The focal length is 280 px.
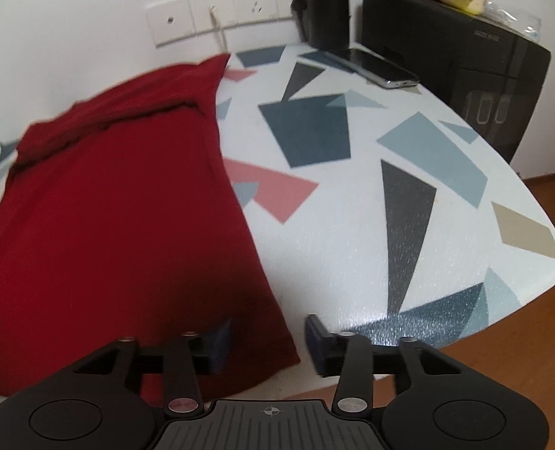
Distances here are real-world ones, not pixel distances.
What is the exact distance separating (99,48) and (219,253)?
1.779ft

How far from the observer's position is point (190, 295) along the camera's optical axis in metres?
0.181

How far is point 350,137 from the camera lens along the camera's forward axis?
0.932 ft

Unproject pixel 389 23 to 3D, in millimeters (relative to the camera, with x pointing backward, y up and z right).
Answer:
(-402, 377, 206)

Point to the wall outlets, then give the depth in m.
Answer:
(219, 12), 0.439 m

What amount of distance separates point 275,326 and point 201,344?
0.264 ft

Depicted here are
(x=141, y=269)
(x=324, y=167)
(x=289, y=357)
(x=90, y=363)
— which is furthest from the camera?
(x=324, y=167)

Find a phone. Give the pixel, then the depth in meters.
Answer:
(383, 67), 0.386 meters

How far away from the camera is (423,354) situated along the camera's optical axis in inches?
3.07

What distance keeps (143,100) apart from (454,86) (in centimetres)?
46.2

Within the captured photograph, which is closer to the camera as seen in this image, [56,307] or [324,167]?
[56,307]

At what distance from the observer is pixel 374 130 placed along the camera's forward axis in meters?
0.291

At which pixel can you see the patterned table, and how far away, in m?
(378, 200), 0.227 m

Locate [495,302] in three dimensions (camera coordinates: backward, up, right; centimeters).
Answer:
(-15.9, -5.1, 16.0)

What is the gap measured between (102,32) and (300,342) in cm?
62.7

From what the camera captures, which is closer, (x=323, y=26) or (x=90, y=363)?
(x=90, y=363)

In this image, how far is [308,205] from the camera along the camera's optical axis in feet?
0.748

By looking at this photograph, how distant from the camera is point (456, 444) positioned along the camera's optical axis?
0.110 feet

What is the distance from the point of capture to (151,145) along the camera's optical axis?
0.978 ft

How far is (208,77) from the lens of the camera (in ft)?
1.294
